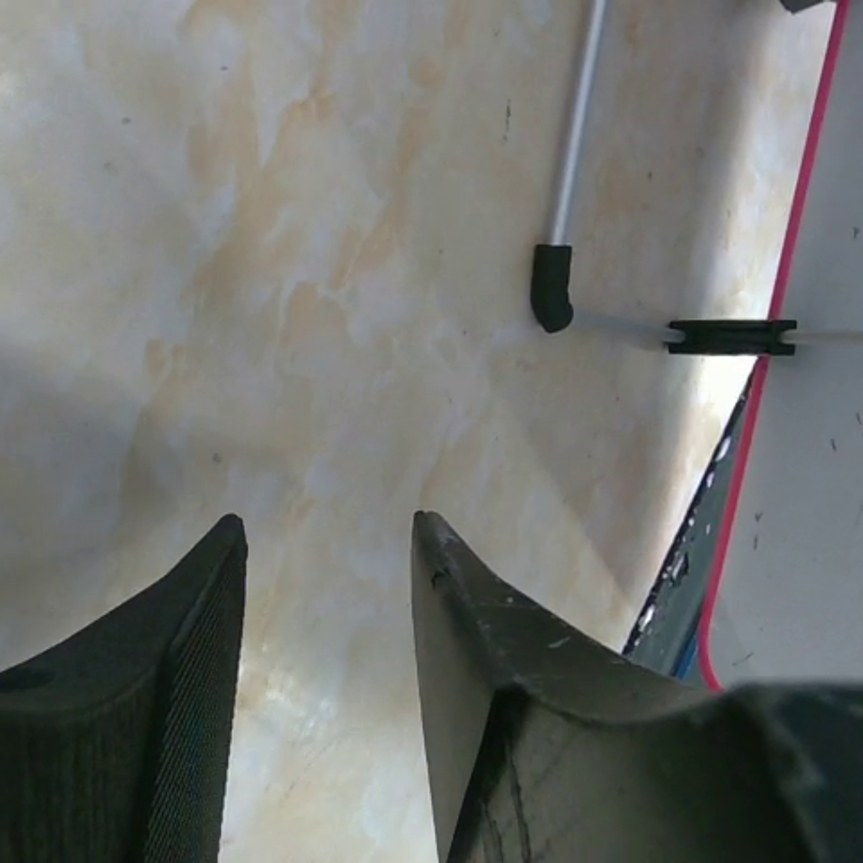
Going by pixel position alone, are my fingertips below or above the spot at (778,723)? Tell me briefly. The fingertips appear above the spot at (778,723) in the picture.
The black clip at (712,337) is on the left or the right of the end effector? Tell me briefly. Hmm, right.
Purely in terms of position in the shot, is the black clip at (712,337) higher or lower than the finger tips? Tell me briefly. In the shot, the black clip at (712,337) appears higher than the finger tips.
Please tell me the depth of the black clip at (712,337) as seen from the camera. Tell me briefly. About 293 mm.
